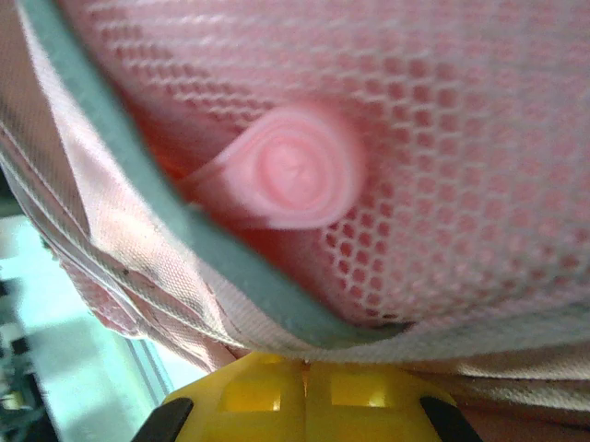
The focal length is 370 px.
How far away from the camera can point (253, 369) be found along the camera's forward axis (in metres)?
0.074

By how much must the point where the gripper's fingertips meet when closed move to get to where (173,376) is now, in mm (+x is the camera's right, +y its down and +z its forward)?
(-90, 76, 170)

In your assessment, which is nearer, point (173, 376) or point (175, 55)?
point (175, 55)

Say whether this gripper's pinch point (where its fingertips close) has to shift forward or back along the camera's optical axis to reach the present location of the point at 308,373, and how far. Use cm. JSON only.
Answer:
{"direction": "back", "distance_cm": 2.0}

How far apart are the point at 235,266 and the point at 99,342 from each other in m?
0.378

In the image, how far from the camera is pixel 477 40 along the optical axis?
0.046 m

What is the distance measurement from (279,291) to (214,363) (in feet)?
0.209

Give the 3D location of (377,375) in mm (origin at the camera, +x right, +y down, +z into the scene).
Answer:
(16, 29, 70)

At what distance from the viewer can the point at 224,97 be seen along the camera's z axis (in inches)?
2.30

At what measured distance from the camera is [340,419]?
58 millimetres

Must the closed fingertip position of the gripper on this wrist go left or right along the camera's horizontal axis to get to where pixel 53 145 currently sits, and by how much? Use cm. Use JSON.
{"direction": "left", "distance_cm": 6.6}

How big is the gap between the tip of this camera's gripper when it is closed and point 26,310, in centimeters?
70.2

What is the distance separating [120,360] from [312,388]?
331 mm

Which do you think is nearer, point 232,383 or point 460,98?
point 460,98

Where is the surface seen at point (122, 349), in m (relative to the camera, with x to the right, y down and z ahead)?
(-0.155, 0.112, 0.325)

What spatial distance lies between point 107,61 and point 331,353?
0.216 ft

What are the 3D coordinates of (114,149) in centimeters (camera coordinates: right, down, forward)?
(-3.1, -1.3, 6.3)

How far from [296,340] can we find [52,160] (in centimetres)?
8.2

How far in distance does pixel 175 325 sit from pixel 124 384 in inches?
11.08

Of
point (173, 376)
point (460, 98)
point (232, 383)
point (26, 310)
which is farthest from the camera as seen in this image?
point (26, 310)

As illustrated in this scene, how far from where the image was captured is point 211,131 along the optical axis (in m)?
0.062

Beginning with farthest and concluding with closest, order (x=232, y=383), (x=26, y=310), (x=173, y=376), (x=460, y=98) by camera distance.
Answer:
(x=26, y=310) → (x=173, y=376) → (x=232, y=383) → (x=460, y=98)

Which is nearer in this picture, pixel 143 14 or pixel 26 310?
pixel 143 14

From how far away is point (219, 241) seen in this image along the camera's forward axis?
0.062 m

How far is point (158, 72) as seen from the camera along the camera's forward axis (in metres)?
0.060

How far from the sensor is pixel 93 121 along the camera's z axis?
0.063 m

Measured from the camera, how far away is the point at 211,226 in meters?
0.062
